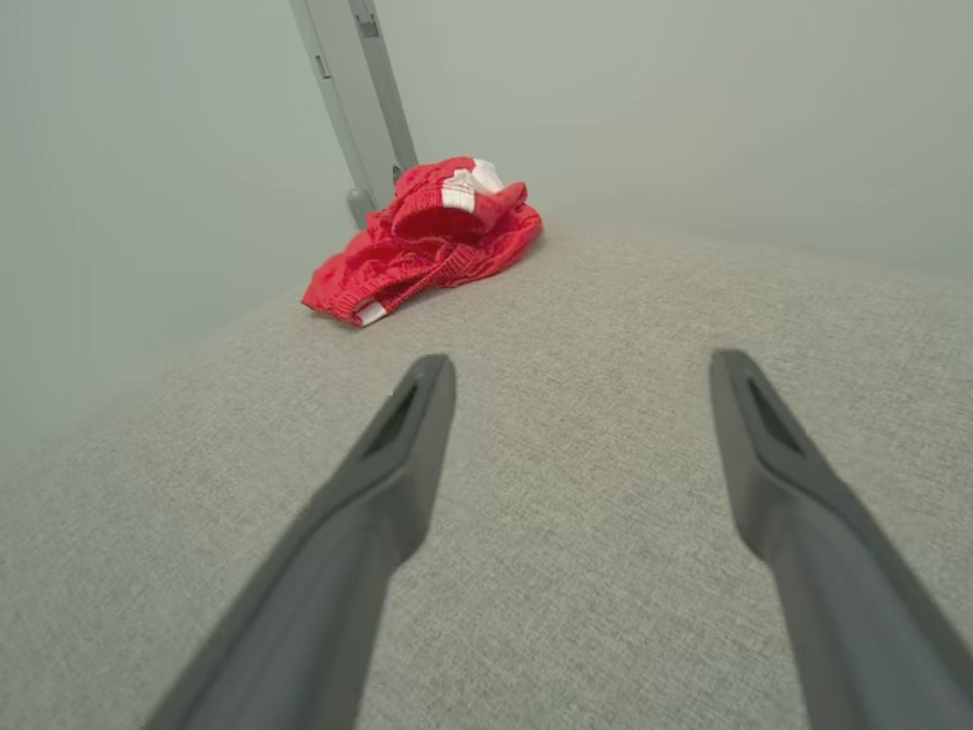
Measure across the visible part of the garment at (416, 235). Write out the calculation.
Actual span ≈ 17.3 cm
Endpoints: (312, 278), (526, 191)
Apparent span = sqrt((526 - 312)^2 + (278 - 191)^2) = 231 px
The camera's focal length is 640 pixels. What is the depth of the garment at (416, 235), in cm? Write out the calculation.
Distance = focal length * actual span / apparent span = 640 * 17.3 / 231 = 47.9 cm
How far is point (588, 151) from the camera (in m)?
0.884
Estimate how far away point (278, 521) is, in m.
0.287
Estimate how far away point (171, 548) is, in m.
0.289
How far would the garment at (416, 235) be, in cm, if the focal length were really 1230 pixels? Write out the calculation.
Distance = focal length * actual span / apparent span = 1230 * 17.3 / 231 = 92.1 cm
